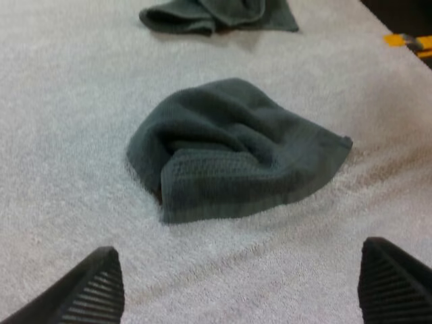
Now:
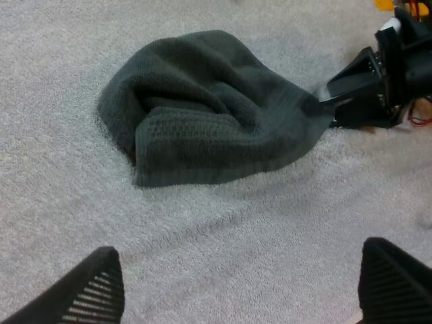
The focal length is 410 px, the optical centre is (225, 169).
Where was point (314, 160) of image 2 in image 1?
[334, 191]
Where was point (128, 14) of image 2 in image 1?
[152, 70]
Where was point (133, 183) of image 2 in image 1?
[160, 220]
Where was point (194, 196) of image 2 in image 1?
[218, 230]
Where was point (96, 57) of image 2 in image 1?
[124, 110]
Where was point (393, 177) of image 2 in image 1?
[416, 203]
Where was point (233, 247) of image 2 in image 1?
[258, 278]
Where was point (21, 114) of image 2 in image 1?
[59, 164]
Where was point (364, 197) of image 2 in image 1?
[387, 224]
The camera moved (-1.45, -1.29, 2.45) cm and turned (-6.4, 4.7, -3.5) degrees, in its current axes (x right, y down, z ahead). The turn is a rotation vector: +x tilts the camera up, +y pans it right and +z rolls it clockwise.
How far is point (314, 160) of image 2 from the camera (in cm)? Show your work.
In image 1: (334, 191)
Lens distortion: small
With the camera's turn undone = (334, 191) rotated by (6.4, -4.7, 3.5) degrees = (298, 151)
Disparity in x = 298 - 314 = -16 px
Pixels from centre = 298 - 225 = 73 px
Depth = (focal length * move right - pixels from centre * move ahead) / disparity = (410 * (-1.45) - 73 * 2.45) / (-16) = (-594.5 - 178.85) / (-16) = -773.35 / (-16) = 48.3 cm
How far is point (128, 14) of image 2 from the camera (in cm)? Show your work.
In image 1: (152, 70)
Lens distortion: small
With the camera's turn undone = (152, 70) rotated by (6.4, -4.7, 3.5) degrees = (121, 12)
Disparity in x = 121 - 128 = -7 px, too small to triangulate
Estimated depth: about 49.7 cm
